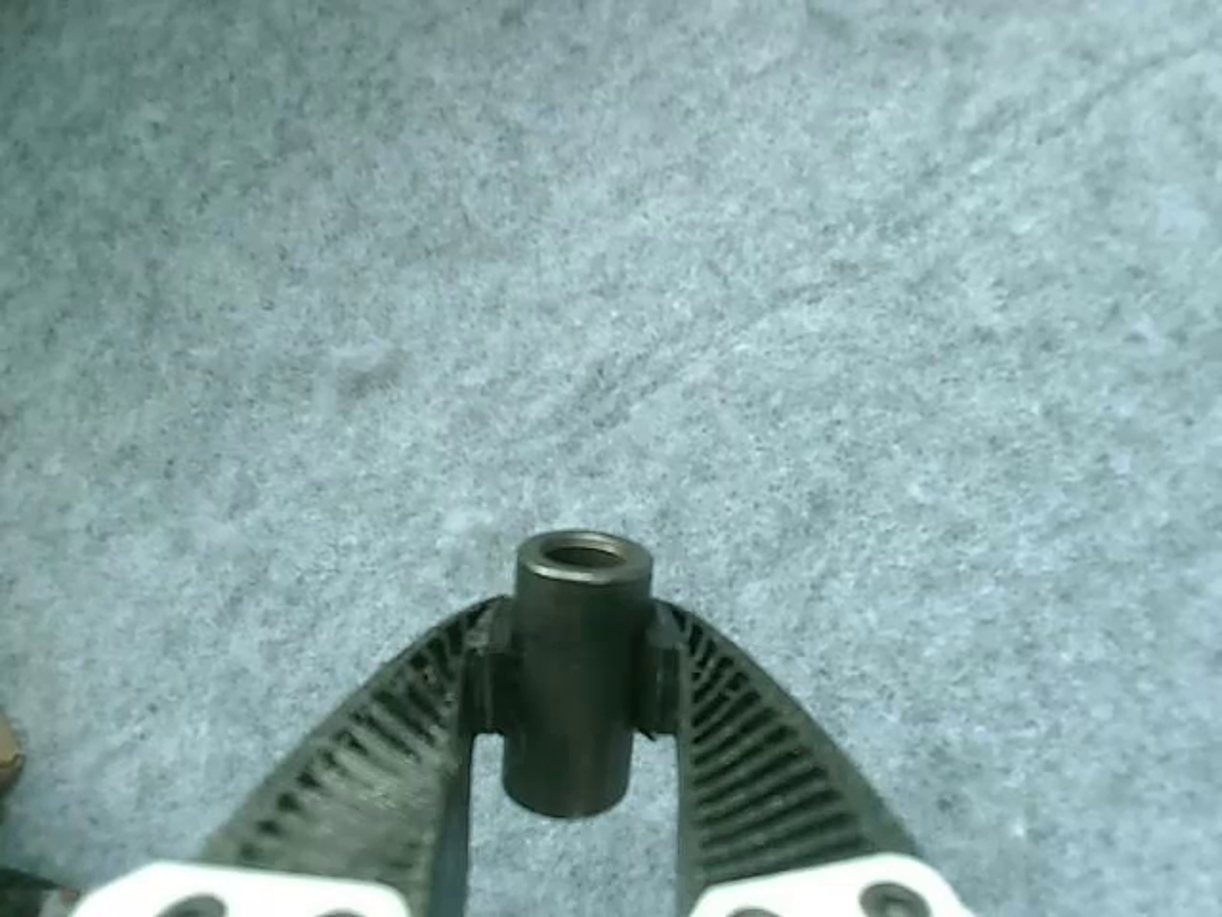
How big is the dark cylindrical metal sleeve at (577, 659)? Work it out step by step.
True span: about 3.9 cm
Edge pixels: (571, 817), (583, 532)
Span in pixels = sqrt((583 - 571)^2 + (817 - 532)^2) = 285 px
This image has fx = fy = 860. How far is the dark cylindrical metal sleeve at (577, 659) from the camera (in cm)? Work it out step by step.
Distance = focal length * true span / span in pixels = 860 * 3.9 / 285 = 11.8 cm
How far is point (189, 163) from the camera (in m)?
0.220
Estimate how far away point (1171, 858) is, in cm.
13.9
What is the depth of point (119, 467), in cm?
20.4
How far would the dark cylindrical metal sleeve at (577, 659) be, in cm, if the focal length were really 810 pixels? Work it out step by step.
Distance = focal length * true span / span in pixels = 810 * 3.9 / 285 = 11.1 cm
